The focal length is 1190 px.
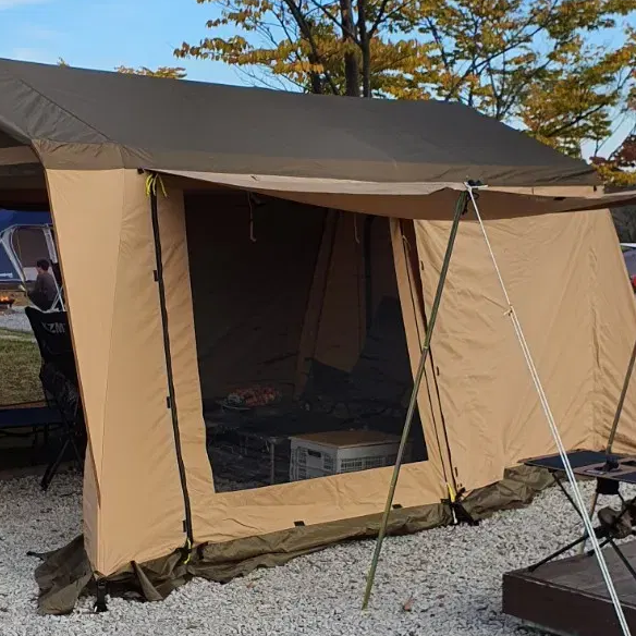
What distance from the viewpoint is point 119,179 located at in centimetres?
489

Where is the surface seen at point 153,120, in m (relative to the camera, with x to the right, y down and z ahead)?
(-0.75, -0.90, 5.42)

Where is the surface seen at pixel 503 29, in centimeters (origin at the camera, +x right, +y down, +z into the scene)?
(229, -355, 1488)

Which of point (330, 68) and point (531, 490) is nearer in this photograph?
point (531, 490)

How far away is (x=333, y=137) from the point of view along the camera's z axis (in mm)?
6068

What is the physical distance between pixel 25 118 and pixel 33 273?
18.5 m

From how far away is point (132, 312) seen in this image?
16.2 ft

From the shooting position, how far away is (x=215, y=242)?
6.26 metres

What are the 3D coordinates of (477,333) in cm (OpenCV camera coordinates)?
(84, 8, 631)

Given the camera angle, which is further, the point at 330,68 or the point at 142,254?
the point at 330,68

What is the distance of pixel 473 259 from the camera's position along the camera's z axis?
639cm

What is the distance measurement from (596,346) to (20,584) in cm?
373

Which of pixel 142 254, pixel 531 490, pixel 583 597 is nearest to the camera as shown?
pixel 583 597

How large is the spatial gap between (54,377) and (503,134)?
2996 mm

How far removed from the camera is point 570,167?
6.85m

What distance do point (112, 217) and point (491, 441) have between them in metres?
2.51

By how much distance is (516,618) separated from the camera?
4.46 metres

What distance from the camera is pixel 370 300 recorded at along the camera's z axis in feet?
21.3

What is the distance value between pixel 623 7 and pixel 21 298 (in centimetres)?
1087

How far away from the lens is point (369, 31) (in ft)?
41.0

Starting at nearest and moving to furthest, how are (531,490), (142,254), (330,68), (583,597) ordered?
(583,597), (142,254), (531,490), (330,68)

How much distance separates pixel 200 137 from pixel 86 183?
82 cm
